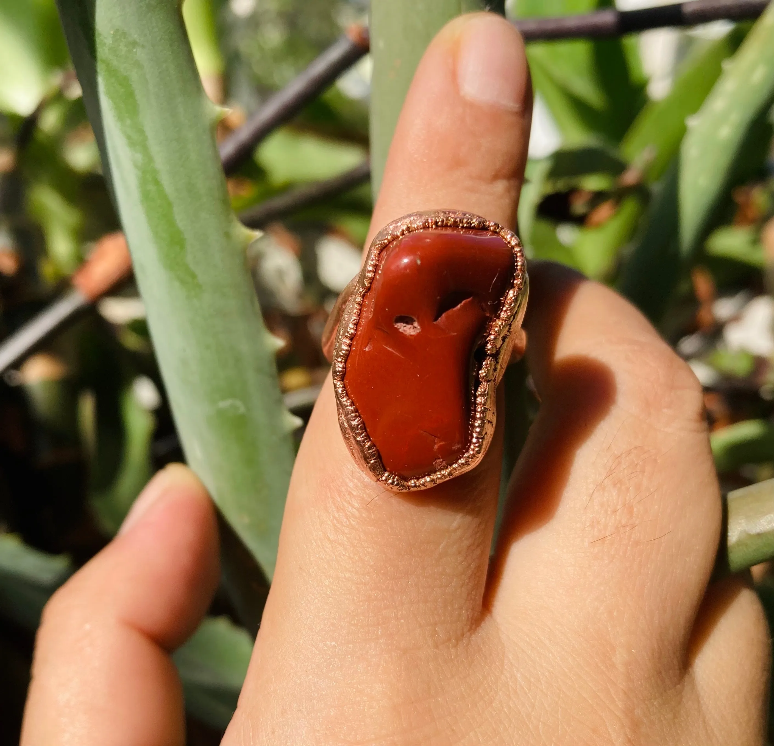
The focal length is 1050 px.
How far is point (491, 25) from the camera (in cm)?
12.6
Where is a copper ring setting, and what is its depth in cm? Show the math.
Location: (427, 346)
Endpoints: (390, 488), (460, 212)
Span in pixels = sqrt((460 - 390)**2 + (488 - 212)**2) = 285 px
Physical span ~ 3.2 cm
Distance from the camera = focal length * physical span / span in pixels = 1050 * 3.2 / 285 = 11.8 cm
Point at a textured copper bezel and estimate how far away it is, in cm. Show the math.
Location: (484, 372)
Endpoints: (395, 490), (465, 214)
Span in pixels = sqrt((465 - 395)**2 + (490 - 214)**2) = 285 px
Physical span ~ 3.2 cm
Distance from the camera = focal length * physical span / span in pixels = 1050 * 3.2 / 285 = 11.8 cm
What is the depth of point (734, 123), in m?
0.162
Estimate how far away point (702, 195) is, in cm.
16.8
